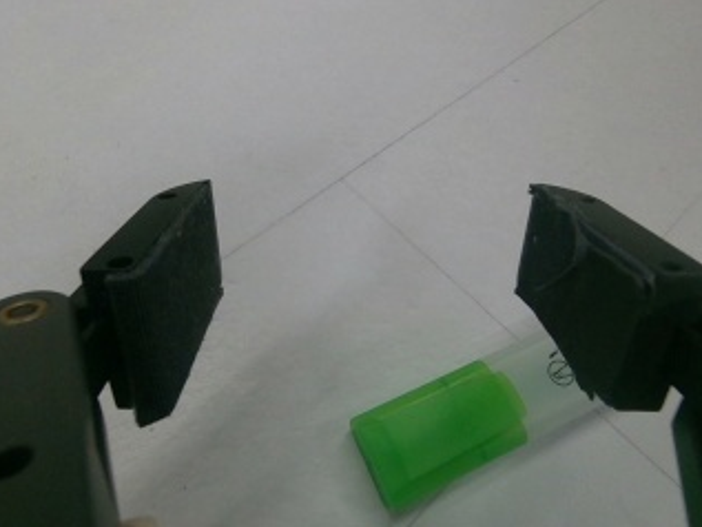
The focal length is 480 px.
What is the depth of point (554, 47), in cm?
21.7
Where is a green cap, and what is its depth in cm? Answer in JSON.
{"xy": [448, 426], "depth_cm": 12.3}
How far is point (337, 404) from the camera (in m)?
0.136
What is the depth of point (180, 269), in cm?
9.2
